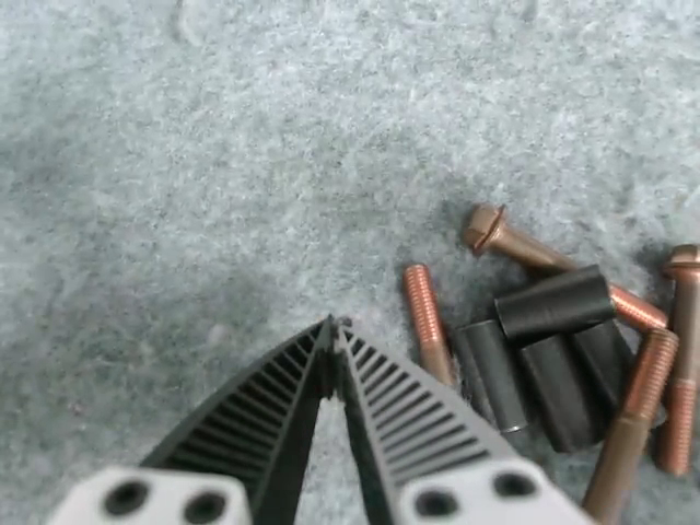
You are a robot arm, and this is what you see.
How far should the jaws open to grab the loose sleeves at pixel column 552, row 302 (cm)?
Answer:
1.7 centimetres
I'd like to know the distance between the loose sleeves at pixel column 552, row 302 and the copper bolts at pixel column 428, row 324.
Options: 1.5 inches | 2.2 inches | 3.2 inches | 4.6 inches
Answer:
1.5 inches
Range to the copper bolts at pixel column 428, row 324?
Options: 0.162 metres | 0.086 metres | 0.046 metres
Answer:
0.162 metres
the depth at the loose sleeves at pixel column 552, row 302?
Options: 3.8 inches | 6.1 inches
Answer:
6.1 inches
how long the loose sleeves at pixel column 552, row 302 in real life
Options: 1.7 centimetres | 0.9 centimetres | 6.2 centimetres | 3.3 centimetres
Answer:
3.3 centimetres
